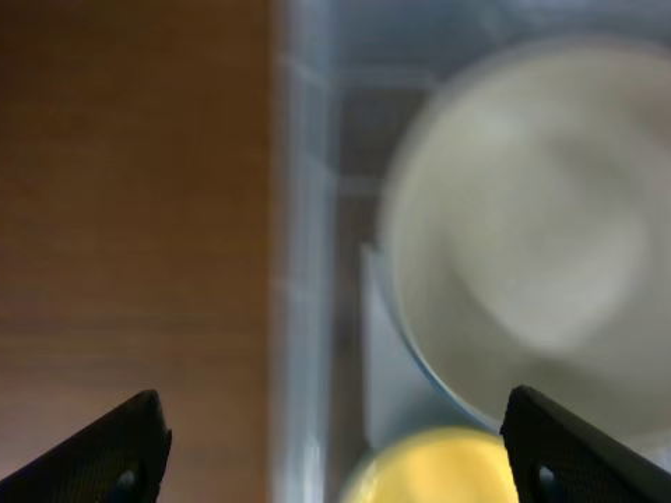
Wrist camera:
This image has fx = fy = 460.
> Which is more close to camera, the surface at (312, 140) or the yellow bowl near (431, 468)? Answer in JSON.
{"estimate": "yellow bowl near (431, 468)"}
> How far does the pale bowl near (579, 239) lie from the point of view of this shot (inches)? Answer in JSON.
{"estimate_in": 10.7}
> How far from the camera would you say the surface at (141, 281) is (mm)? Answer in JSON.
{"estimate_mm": 296}
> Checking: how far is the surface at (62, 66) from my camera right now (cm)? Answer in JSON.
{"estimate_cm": 30.4}
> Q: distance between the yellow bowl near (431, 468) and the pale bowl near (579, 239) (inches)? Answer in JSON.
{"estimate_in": 6.3}
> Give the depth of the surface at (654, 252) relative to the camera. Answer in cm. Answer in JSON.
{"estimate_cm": 26.0}
